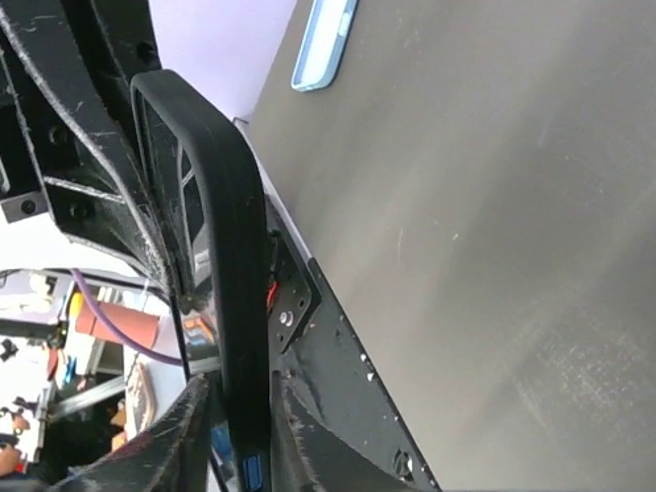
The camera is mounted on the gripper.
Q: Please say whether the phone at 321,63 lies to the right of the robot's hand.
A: Yep.
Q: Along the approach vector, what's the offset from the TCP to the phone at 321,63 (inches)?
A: 16.6
